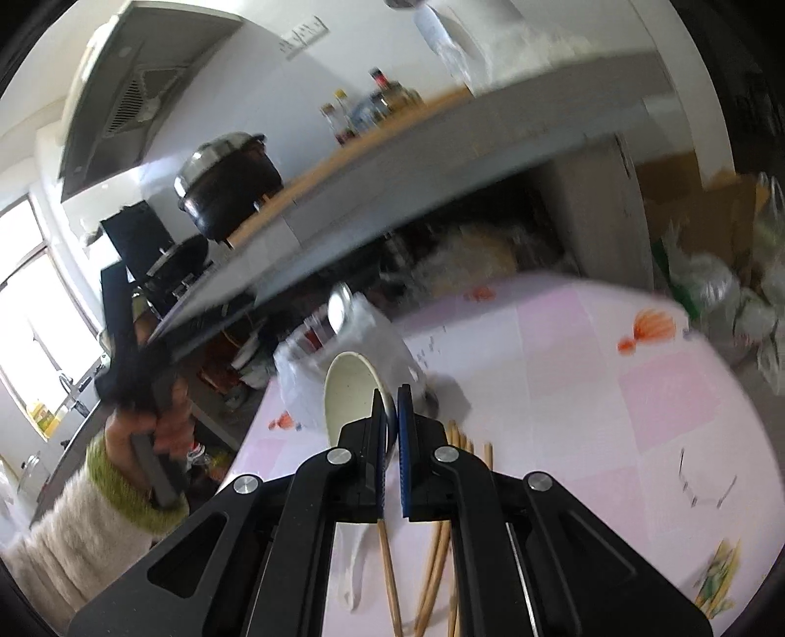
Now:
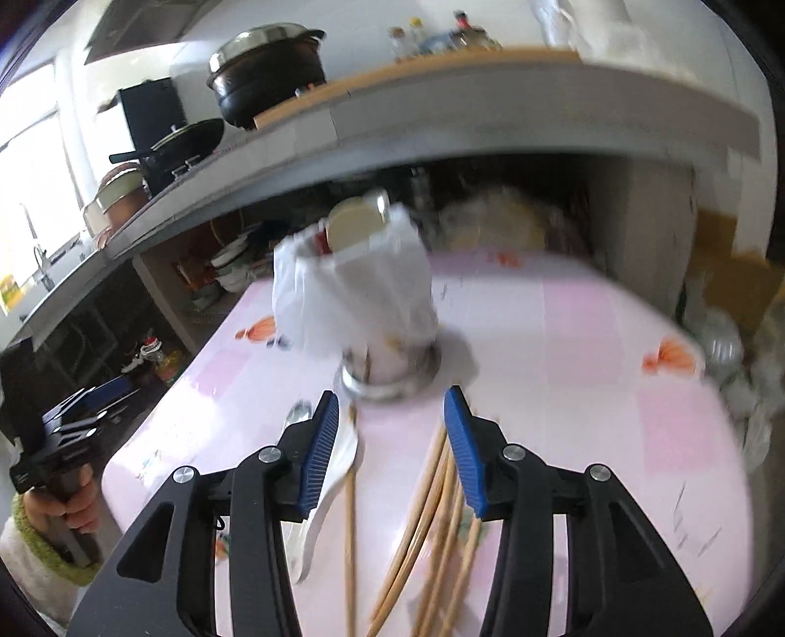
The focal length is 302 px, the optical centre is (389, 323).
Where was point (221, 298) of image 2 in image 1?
[249, 395]
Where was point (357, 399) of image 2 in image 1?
hidden
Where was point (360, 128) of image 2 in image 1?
[314, 229]
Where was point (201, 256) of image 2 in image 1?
[222, 360]
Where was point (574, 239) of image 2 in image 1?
[542, 248]
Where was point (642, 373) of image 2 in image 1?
[621, 357]
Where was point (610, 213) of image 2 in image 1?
[561, 214]
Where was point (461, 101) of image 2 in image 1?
[384, 179]
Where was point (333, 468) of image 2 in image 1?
hidden
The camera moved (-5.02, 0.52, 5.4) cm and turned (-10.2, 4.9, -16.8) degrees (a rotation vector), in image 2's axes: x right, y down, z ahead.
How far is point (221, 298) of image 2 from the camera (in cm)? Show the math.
Match in image 1: (249, 395)
Lens distortion: too large to triangulate
Estimated depth: about 92.2 cm
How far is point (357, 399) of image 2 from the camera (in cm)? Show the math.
Match in image 1: hidden, so can't triangulate
Estimated depth: about 31.4 cm
